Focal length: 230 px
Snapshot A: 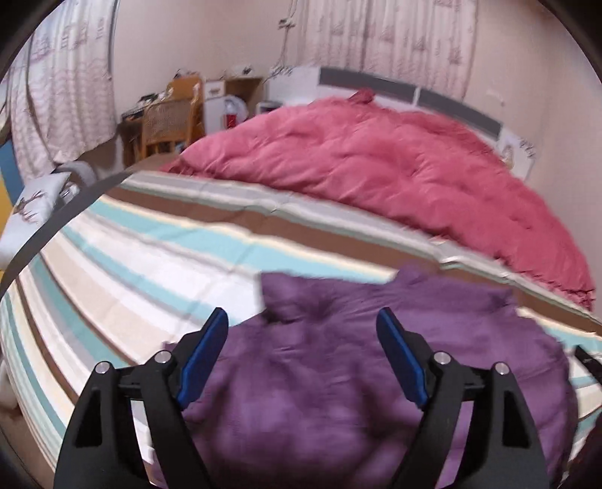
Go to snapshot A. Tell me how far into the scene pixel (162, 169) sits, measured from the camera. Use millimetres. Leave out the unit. 516
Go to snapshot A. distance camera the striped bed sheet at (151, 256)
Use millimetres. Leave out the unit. 261
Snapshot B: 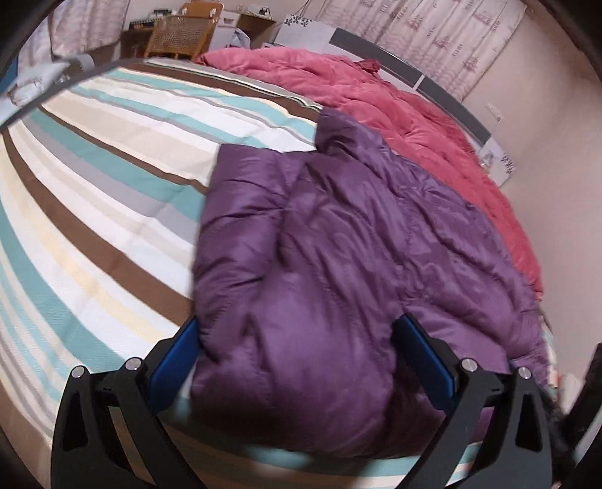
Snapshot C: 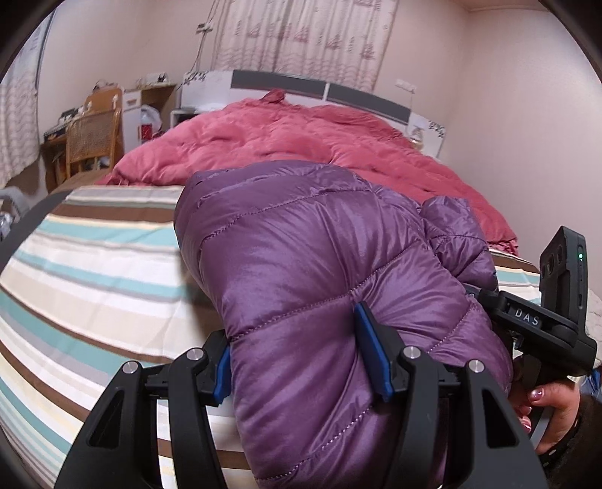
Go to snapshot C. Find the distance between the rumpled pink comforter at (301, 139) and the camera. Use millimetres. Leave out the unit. 731
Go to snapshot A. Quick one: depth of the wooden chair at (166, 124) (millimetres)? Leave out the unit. 1029
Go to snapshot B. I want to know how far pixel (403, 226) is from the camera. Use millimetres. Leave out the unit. 135
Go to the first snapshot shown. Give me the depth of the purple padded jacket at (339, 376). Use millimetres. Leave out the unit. 151
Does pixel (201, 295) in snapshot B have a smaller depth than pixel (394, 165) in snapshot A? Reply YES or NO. YES
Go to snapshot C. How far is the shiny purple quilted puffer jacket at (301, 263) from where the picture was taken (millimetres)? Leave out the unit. 118
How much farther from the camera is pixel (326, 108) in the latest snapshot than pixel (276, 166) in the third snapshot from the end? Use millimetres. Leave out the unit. 1224
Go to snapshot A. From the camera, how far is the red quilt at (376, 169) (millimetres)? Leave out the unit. 503
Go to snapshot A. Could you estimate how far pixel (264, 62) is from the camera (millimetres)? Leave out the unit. 1813
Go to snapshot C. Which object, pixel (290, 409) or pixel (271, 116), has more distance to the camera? pixel (271, 116)
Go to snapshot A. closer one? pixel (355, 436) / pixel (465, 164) pixel (355, 436)
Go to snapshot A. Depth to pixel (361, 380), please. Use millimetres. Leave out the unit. 147
